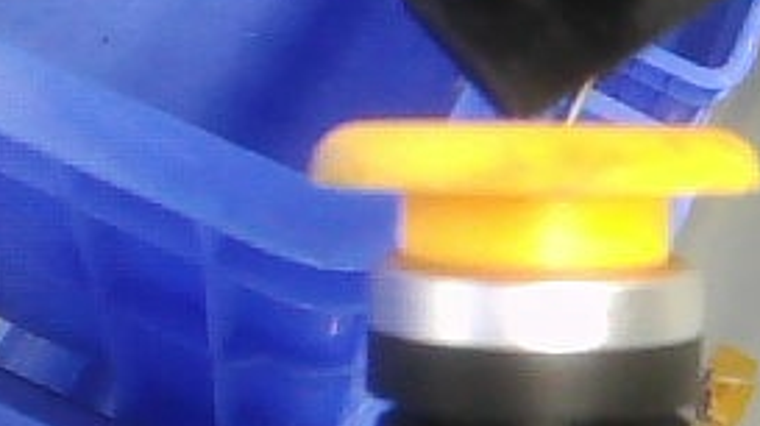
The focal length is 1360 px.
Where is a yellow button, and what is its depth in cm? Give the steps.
Position in the image: (508, 196)
Opposite edges: (535, 272), (538, 124)
Size in the image = √((538 - 535)² + (272 - 124)²) = 148 px
Actual size ≈ 1.2 cm
Depth = focal length · actual size / size in the image = 1360 · 1.2 / 148 = 11.0 cm
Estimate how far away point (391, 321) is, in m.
0.112
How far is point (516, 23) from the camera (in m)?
0.153
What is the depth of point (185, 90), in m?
0.398
